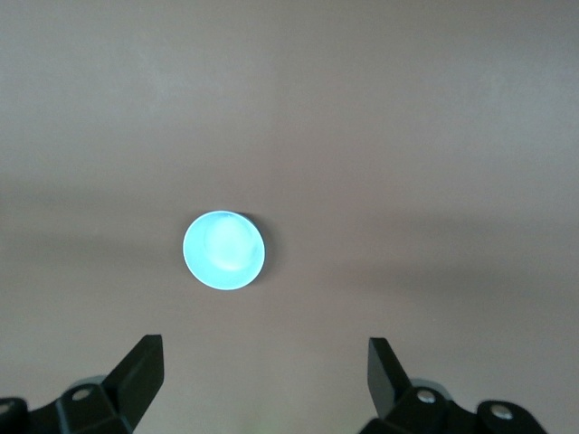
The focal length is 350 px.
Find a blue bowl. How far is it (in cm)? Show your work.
Position in the image: (225, 250)
Edge pixels: (183, 250), (265, 250)
Size in pixels = 265 - 183 = 82 px
Actual size ≈ 12.1 cm
Distance = focal length · actual size / size in pixels = 350 · 12.1 / 82 = 51.6 cm
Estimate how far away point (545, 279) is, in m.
0.529
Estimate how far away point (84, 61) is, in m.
0.491
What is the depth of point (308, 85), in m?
0.484
